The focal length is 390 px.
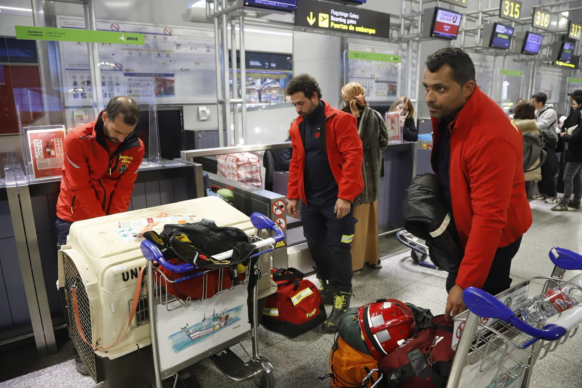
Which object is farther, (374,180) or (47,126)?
(374,180)

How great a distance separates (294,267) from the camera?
3.50 metres

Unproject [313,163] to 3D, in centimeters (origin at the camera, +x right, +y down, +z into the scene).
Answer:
(16, -21, 274)

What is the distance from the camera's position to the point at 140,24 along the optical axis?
5568 millimetres

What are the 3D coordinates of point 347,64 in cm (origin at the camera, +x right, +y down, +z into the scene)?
(94, -217, 660)

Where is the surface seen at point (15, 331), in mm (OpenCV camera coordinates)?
(-1830, 910, 2619)

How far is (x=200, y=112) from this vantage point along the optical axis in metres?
6.26

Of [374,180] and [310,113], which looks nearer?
[310,113]

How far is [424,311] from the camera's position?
82.4 inches

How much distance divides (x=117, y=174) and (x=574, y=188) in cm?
664

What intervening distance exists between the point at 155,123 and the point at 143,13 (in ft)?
10.8

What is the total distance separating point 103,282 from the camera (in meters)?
1.49

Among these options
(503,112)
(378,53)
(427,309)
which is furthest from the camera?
(378,53)

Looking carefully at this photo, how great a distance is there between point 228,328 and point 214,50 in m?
4.32

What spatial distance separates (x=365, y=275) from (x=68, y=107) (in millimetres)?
2784

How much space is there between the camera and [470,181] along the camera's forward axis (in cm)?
145

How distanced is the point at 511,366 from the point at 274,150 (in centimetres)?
339

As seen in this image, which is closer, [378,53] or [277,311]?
[277,311]

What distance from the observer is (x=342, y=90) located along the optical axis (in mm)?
3260

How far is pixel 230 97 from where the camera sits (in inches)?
207

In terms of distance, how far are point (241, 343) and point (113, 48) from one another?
2250 mm

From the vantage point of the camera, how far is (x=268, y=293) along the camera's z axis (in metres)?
2.07

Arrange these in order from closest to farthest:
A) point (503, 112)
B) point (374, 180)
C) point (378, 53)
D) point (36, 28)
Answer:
point (503, 112) < point (36, 28) < point (374, 180) < point (378, 53)
